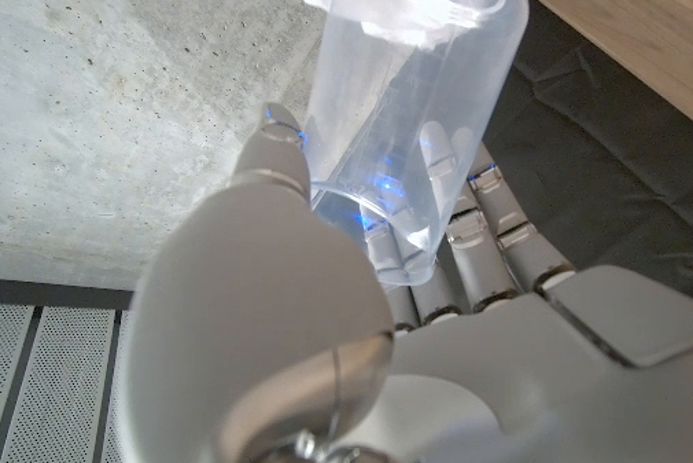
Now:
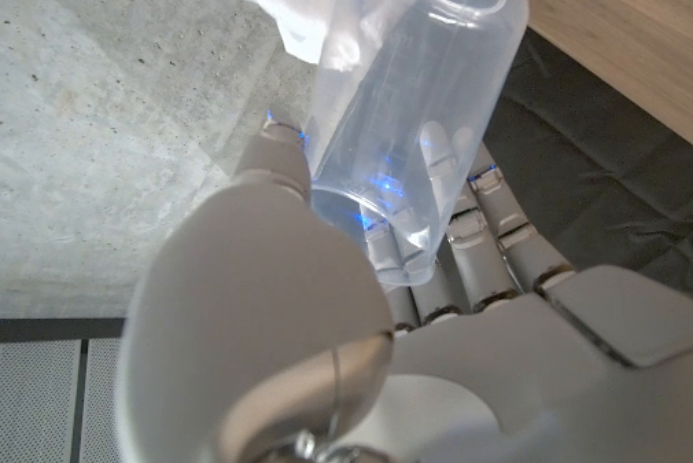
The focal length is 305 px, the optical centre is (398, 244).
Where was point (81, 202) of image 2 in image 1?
[124, 181]
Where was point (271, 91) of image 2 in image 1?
[306, 85]
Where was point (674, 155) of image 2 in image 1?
out of view
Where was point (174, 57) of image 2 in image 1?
[218, 47]
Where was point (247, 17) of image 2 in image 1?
[289, 11]
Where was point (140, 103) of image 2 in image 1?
[183, 91]
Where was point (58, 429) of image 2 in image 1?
[89, 392]
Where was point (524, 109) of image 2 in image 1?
[568, 121]
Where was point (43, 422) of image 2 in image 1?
[77, 384]
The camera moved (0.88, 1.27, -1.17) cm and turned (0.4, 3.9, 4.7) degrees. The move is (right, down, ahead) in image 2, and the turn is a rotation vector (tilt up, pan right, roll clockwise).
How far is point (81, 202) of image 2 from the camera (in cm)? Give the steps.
Match in image 1: (124, 181)
Lens distortion: small
Corrected for the turn = (124, 181) rotated by (-0.4, -3.9, -4.7) degrees = (80, 204)
Parallax in y = 204 - 202 = 2 px, too small to triangulate
Depth ~ 83.7 cm
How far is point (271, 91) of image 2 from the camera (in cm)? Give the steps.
Match in image 1: (306, 85)
Lens distortion: small, but non-square pixels can throw off triangulation
Depth ~ 85.6 cm
